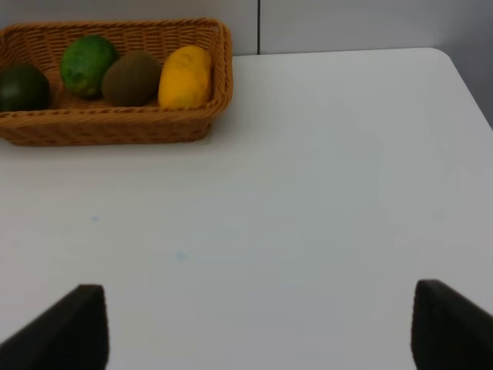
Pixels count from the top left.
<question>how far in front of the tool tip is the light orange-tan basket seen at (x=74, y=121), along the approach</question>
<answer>It's 36.5 cm.</answer>
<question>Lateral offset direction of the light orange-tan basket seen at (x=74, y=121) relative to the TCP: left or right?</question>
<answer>Looks like left.</answer>
